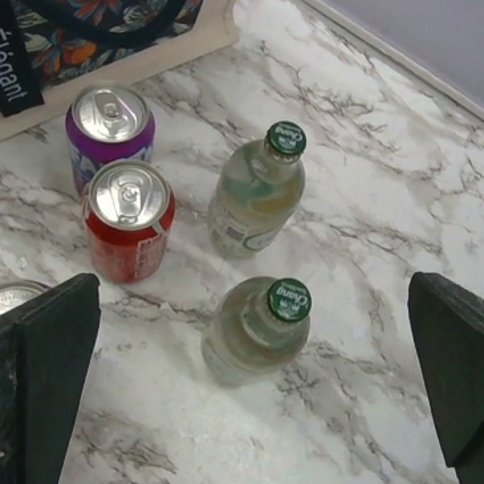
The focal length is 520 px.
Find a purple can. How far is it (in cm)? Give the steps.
Pixel: (110, 135)
Opposite edges: (70, 142), (153, 128)
Size in the image = √((153 − 70)² + (142 − 128)²) = 84 px
True size ≈ 6.1 cm
Distance = focal length × true size ÷ size in the image = 520 × 6.1 ÷ 84 = 37.8 cm
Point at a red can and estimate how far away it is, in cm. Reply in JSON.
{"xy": [131, 219], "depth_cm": 35.5}
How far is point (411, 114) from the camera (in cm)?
61.6
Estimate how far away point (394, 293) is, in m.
0.516
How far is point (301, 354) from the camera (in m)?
0.466
